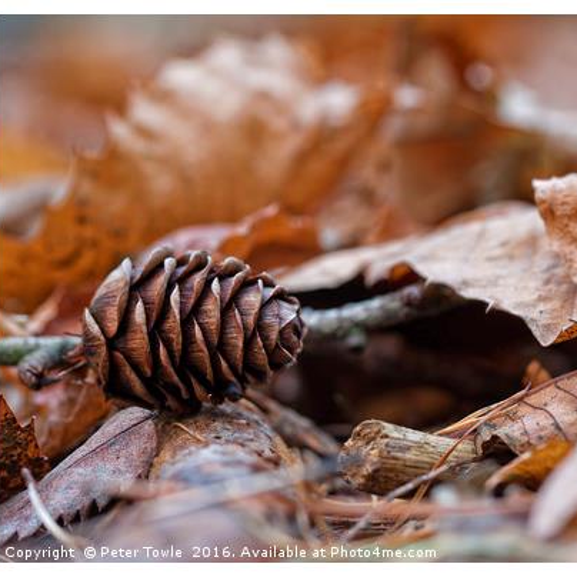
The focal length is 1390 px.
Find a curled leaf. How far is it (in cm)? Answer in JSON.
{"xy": [86, 474], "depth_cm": 18.1}
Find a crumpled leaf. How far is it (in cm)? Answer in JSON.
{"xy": [514, 272], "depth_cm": 20.5}
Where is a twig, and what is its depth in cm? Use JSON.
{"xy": [316, 323], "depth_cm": 21.6}
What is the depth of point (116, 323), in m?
0.182
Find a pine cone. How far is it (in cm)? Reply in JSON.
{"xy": [189, 330], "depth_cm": 18.3}
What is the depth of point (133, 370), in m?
0.183
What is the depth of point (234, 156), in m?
0.283
